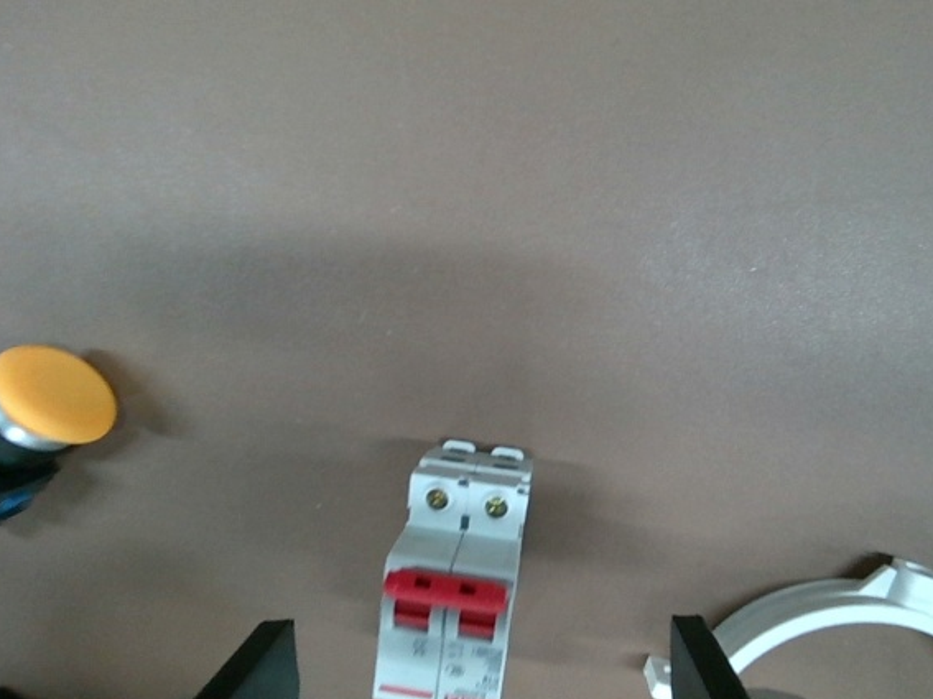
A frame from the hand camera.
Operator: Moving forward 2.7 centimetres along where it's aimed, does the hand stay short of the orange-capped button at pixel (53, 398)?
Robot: yes
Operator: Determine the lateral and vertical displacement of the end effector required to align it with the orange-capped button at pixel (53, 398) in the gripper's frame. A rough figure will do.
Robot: The in-plane displacement from the gripper axis to the orange-capped button at pixel (53, 398) amounts to 6 inches left and 2 inches up.
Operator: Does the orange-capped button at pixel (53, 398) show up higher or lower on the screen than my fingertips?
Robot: In the frame, the orange-capped button at pixel (53, 398) appears higher than the fingertips.
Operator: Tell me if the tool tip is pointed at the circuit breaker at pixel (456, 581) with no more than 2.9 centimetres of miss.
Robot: yes
